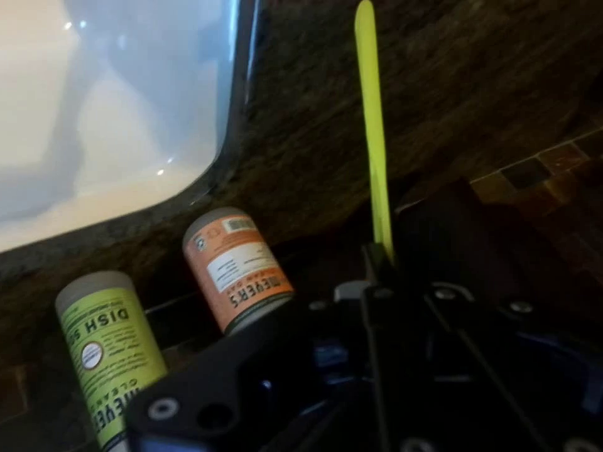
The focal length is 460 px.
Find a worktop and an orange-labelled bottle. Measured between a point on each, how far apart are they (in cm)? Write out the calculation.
Worktop: at (305, 113), depth ≈ 37.1 cm
Orange-labelled bottle: at (239, 270), depth ≈ 37.1 cm
Gap in the image plane ≈ 13.7 cm
Depth gap = 37.1 - 37.1 = 0.0 cm
Distance = √(gap in the image plane² + depth gap²) = √(13.7² + 0.0²) = 13.7 cm
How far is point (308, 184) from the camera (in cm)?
46.3
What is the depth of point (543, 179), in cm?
73.9
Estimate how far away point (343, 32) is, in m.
0.322
